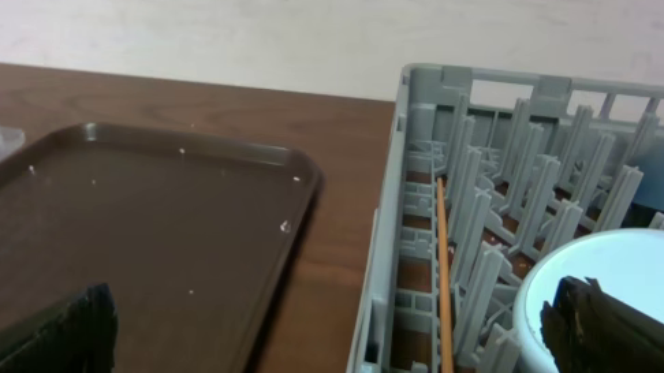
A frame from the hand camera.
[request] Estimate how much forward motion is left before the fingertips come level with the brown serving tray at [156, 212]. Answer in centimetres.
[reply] 26.2 cm forward.
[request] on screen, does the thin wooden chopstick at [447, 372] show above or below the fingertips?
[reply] Below.
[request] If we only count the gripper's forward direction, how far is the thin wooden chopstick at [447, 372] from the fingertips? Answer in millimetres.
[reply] 102 mm.
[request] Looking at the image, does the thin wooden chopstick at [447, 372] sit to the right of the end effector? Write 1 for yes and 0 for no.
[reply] 1
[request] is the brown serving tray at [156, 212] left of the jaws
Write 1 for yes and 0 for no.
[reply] 1
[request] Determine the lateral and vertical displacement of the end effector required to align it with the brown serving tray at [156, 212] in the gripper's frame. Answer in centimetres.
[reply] 14.9 cm left, then 13.4 cm down.
